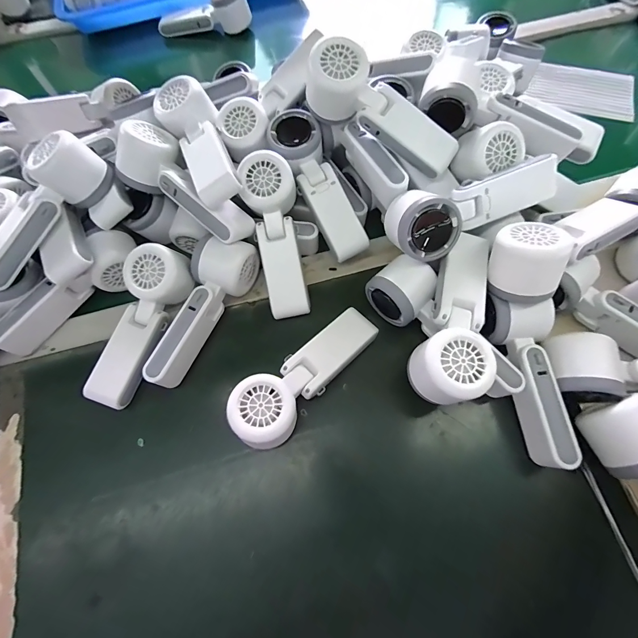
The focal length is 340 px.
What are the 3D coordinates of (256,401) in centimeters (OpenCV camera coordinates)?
(-5.3, 7.0, 28.5)

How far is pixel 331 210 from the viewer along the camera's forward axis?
364 mm

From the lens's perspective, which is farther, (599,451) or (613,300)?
(613,300)

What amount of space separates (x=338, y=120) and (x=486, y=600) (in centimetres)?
49.9

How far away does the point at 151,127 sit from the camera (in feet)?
1.16

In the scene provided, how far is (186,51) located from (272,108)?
0.45 m

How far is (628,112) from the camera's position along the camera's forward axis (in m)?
0.49

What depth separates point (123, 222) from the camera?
1.238 ft

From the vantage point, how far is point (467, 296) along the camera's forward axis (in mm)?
303

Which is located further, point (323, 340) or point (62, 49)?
point (62, 49)

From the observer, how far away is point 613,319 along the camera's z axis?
12.80 inches

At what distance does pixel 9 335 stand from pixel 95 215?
14.5 cm

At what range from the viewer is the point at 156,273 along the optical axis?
1.090ft

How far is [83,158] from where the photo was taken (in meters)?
0.33

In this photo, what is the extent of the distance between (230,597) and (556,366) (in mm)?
396

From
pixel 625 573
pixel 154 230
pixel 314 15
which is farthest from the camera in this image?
pixel 314 15

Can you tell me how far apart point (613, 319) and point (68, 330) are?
22.22 inches

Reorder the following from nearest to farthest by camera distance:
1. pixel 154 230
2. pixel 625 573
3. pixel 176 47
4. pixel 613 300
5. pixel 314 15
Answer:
pixel 625 573 → pixel 613 300 → pixel 154 230 → pixel 176 47 → pixel 314 15

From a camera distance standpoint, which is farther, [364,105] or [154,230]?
[154,230]

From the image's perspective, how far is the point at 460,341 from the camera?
10.69 inches

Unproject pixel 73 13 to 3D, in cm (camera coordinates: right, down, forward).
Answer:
(-43.1, -53.7, 59.3)

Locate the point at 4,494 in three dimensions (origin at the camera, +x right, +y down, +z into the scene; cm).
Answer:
(-28.7, 16.0, 30.9)

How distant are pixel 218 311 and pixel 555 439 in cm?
33.3
